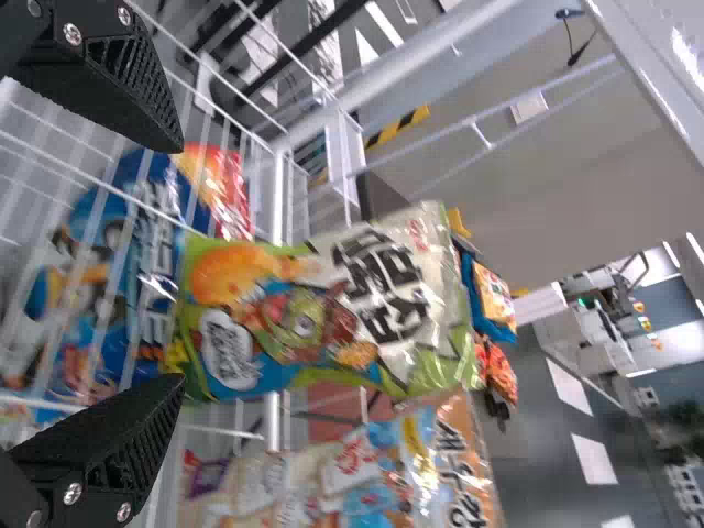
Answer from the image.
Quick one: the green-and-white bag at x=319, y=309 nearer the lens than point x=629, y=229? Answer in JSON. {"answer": true}
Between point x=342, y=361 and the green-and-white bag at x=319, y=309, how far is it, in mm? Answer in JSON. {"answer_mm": 38}
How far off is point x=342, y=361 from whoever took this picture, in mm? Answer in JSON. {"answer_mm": 270}
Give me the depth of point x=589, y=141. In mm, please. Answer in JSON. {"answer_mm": 1402}
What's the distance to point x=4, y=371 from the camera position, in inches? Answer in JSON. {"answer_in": 14.9}
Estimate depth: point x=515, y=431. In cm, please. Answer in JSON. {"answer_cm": 135.7}
